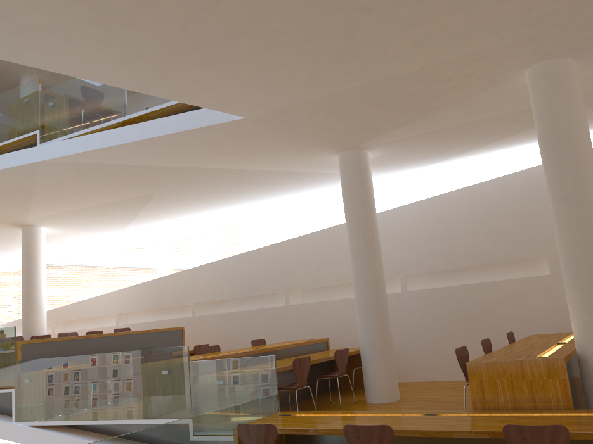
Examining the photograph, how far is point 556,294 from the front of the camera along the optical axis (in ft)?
25.3

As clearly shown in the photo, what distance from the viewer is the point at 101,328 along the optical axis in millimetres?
12466

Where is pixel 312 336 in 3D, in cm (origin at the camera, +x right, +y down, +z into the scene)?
(27, 197, 966)

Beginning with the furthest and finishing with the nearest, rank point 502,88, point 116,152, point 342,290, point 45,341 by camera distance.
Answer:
1. point 342,290
2. point 45,341
3. point 116,152
4. point 502,88

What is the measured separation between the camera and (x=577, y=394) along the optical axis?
4686mm

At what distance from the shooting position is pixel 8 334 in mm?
7554

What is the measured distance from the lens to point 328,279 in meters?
9.60

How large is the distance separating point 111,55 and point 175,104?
8.26ft

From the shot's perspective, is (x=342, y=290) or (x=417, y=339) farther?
(x=342, y=290)

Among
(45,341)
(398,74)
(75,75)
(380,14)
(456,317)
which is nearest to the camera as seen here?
(380,14)

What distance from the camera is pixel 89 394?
6775mm

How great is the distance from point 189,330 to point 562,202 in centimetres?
801

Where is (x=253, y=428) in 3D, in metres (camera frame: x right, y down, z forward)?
(-0.34, 1.64, 4.48)

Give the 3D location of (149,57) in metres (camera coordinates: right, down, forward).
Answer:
(-1.12, -1.25, 4.29)

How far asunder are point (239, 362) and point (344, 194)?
274cm

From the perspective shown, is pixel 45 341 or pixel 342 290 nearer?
pixel 45 341

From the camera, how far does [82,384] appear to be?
6.85m

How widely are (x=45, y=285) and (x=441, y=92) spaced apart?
8.83 metres

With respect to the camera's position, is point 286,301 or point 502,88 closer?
point 502,88

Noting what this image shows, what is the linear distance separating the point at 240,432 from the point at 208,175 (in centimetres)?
474

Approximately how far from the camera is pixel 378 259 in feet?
23.8

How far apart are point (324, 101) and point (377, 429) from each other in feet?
10.7

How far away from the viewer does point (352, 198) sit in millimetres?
7374
